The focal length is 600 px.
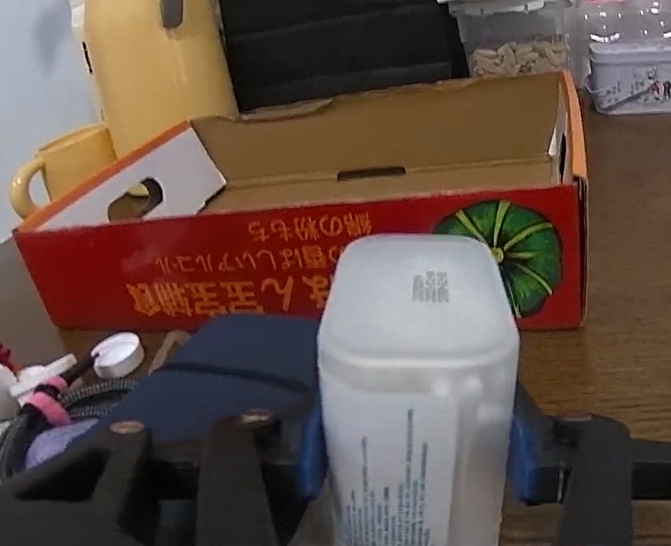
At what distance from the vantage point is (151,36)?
520mm

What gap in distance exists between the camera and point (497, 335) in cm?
10.0

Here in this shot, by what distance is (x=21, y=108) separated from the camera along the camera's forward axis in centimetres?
96.5

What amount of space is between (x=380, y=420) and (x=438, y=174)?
14.86 inches

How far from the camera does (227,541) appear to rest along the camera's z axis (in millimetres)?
64

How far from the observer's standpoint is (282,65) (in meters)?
0.640

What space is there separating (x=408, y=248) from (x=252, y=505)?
6.8 cm

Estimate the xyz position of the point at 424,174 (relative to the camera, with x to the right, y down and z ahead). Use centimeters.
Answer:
(7.0, -7.9, 46.8)

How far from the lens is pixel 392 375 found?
98mm

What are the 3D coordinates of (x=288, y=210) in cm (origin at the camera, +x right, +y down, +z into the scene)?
(-2.1, -2.7, 26.0)

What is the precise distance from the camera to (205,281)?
0.299 m

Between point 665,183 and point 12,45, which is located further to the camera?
point 12,45

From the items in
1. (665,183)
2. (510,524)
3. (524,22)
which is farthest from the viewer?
(524,22)

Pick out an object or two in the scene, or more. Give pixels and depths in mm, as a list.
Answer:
- upright white bottle (416, 392): 98 mm

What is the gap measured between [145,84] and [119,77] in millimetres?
32

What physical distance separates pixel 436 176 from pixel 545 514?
33.1 cm

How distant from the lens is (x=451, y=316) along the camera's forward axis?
0.343ft

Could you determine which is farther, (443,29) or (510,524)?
(443,29)
